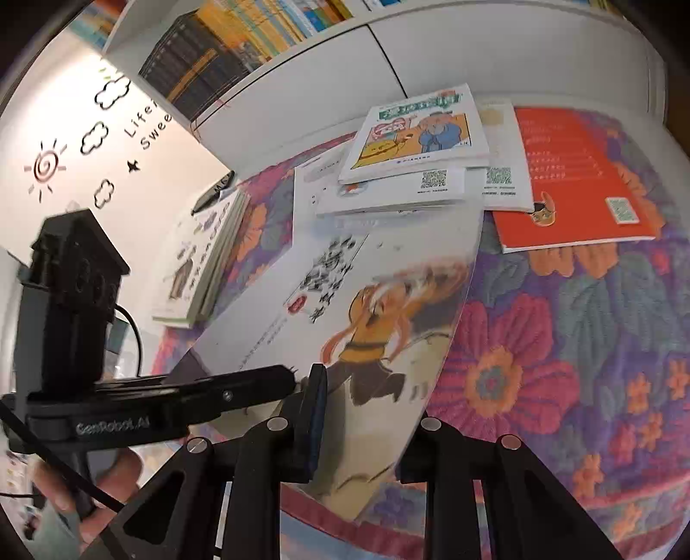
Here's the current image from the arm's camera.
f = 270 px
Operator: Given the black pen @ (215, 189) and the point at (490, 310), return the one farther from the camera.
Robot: the black pen @ (215, 189)
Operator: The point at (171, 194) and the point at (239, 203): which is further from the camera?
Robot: the point at (171, 194)
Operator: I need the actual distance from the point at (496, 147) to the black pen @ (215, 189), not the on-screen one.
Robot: 62.9 centimetres
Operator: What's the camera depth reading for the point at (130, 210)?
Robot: 110.5 centimetres
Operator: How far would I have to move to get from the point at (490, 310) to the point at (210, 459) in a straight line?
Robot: 19.1 centimetres
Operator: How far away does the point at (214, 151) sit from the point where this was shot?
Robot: 54.5 centimetres
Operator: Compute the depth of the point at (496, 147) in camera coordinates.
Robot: 21.2 centimetres
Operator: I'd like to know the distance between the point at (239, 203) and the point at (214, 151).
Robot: 30.5 centimetres
